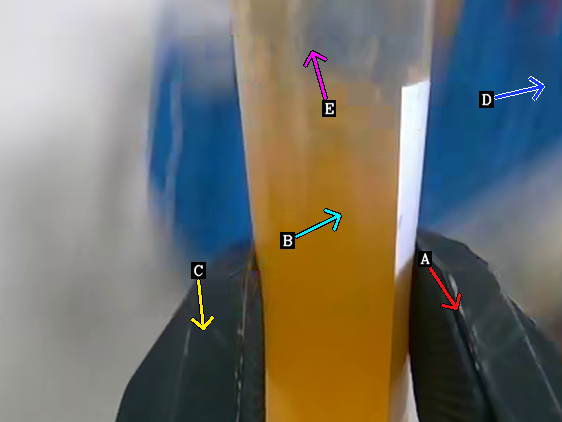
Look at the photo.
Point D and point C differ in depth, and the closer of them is point C.
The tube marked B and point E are 2.1 centimetres apart.
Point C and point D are 17.4 centimetres apart.
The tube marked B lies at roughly 7.6 centimetres from the camera.
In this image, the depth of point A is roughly 7.2 centimetres.
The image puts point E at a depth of 7.0 centimetres.
